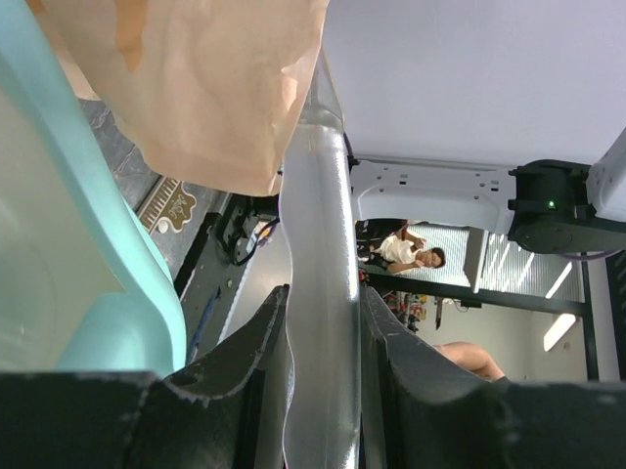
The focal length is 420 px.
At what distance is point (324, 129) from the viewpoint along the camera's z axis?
0.13 metres

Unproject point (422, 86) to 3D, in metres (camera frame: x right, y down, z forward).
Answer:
(0.197, -0.267, 0.752)

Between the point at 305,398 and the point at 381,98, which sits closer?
the point at 305,398

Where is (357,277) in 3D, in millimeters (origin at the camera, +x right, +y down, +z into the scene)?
(14, 13, 129)

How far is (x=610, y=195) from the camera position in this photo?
0.41m

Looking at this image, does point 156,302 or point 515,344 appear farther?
point 515,344

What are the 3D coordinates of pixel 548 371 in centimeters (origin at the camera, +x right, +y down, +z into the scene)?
(222.2, 129.9, 386.8)

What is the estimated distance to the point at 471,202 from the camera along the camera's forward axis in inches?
18.68

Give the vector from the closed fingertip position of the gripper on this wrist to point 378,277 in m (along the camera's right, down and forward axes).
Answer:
(0.642, 0.402, 4.013)

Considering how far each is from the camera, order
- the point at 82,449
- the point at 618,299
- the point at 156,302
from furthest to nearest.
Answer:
the point at 618,299 > the point at 156,302 > the point at 82,449

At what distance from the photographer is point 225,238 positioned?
534 mm

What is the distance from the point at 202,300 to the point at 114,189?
35.1 centimetres

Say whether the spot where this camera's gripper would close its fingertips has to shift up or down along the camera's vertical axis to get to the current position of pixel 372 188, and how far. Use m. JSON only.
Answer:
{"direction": "up", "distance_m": 0.075}

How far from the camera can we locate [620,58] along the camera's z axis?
0.61 m

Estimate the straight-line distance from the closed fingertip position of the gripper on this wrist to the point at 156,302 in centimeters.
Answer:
11.8

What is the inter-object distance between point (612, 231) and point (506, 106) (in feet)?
1.29

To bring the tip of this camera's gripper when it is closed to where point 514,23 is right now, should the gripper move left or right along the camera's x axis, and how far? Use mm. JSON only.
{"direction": "right", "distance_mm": 299}

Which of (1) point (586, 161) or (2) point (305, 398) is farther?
(1) point (586, 161)

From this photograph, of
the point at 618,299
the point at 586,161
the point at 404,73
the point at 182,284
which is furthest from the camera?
the point at 618,299

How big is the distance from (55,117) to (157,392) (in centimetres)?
13.4

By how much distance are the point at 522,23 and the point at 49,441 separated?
750 millimetres

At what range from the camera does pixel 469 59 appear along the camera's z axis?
683 millimetres

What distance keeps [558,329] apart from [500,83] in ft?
13.26

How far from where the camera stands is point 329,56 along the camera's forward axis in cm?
75.1

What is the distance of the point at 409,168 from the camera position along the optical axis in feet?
1.71

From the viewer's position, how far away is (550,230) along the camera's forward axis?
446 millimetres

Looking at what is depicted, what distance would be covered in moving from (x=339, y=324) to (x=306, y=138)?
0.06m
